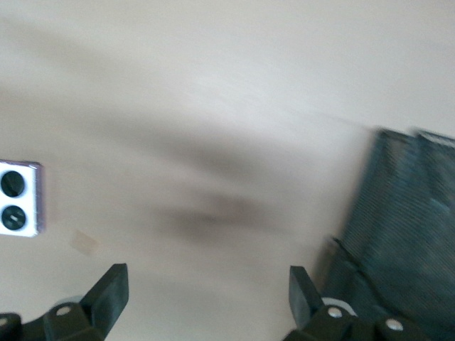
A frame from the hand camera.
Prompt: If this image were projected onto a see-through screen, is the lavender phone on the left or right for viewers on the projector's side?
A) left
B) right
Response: A

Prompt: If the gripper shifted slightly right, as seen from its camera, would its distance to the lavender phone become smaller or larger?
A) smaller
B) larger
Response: B

